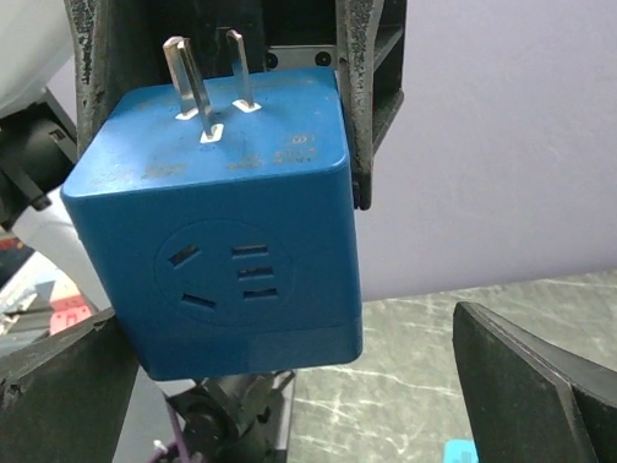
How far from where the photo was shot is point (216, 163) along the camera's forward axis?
0.356 ft

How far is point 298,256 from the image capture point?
0.367 ft

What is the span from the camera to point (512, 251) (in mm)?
736

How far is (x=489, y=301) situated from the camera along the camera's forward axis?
0.705m

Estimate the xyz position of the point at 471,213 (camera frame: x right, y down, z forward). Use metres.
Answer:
(0.220, -0.024, 0.712)

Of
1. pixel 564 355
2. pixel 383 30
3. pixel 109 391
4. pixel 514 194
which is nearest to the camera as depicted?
pixel 564 355

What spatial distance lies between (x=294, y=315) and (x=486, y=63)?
583mm

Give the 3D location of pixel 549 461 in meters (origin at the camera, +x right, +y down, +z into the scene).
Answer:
(0.040, 0.039, 0.087)

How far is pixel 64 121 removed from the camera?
445mm

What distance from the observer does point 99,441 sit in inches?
4.73

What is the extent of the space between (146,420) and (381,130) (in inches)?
22.25

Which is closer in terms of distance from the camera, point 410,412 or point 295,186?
point 295,186

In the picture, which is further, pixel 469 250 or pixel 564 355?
pixel 469 250

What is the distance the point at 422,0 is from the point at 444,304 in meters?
0.382

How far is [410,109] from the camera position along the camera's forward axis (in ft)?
2.129

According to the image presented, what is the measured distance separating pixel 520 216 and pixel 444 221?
0.332 feet

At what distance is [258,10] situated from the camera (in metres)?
0.186

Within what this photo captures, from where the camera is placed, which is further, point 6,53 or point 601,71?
point 601,71

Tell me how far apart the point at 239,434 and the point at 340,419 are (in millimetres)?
156

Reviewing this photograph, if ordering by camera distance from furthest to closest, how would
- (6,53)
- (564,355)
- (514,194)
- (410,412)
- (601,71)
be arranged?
(514,194) → (601,71) → (410,412) → (6,53) → (564,355)

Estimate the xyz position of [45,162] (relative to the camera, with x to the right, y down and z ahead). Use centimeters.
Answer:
(-20.8, -5.5, 42.5)

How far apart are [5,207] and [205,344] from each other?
0.346 m

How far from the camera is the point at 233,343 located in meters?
0.126
